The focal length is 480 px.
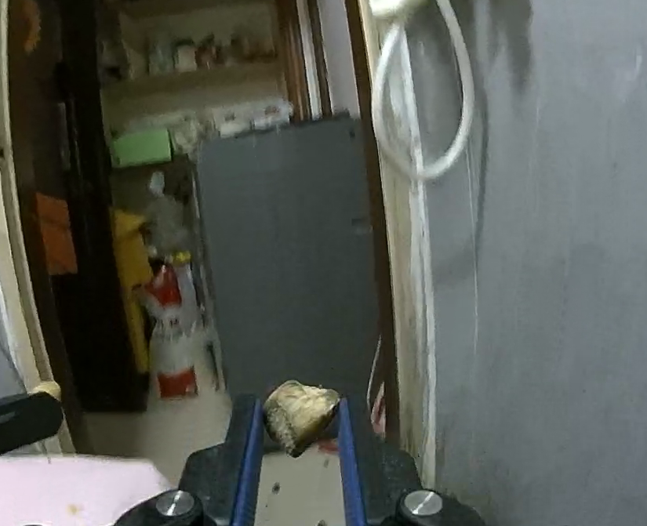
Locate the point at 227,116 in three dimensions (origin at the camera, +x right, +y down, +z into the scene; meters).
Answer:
(-0.407, -0.638, 1.993)

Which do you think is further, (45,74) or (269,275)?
(45,74)

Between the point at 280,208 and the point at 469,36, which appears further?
the point at 280,208

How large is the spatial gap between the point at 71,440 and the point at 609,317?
945 millimetres

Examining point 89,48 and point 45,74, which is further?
point 89,48

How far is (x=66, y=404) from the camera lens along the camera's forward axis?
82.4cm

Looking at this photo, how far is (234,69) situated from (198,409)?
1.416 meters

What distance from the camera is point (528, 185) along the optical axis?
2.177ft

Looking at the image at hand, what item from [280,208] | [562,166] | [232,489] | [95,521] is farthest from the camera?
[280,208]

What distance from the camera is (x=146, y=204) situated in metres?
1.715

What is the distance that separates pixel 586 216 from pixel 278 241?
2.480 ft

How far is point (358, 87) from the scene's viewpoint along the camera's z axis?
2.965ft

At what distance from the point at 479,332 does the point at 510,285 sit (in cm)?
15.4

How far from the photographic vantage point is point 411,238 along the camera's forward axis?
0.846 meters

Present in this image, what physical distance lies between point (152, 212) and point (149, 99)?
1.857ft

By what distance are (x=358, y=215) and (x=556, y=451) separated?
752 mm

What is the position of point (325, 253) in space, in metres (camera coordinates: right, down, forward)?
(0.004, -0.024, 1.197)

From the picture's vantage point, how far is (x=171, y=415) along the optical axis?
154.5 centimetres

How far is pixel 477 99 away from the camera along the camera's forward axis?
752mm

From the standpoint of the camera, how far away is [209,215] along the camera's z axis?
1.103m

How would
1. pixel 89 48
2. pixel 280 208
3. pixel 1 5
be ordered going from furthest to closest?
pixel 89 48
pixel 280 208
pixel 1 5

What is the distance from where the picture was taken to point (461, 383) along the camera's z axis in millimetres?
890

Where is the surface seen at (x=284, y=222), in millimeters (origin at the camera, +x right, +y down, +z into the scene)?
(-94, -99, 1158)
